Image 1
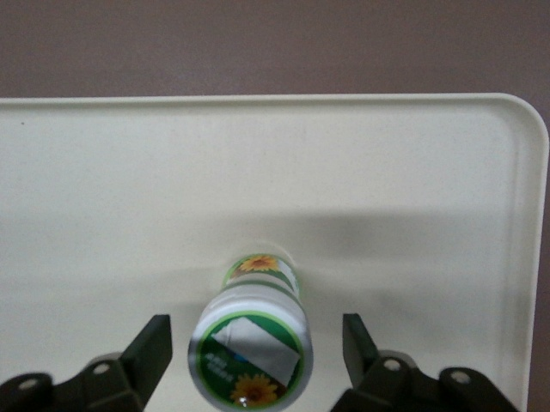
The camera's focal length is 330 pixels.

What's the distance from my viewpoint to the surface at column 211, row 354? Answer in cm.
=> 13.7
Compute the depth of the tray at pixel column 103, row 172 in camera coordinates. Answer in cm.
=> 21.7
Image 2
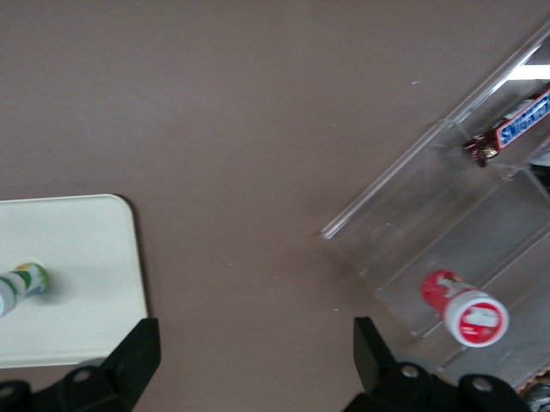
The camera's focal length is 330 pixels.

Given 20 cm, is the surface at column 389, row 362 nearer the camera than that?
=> yes
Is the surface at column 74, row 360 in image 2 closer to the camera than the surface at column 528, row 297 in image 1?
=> no
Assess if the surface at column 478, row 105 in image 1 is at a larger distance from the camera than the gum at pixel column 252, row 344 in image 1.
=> yes
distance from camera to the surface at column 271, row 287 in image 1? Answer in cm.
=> 15.2
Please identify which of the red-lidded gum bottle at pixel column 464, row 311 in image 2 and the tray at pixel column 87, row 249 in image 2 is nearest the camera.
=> red-lidded gum bottle
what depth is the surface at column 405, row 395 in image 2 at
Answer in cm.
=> 8.4
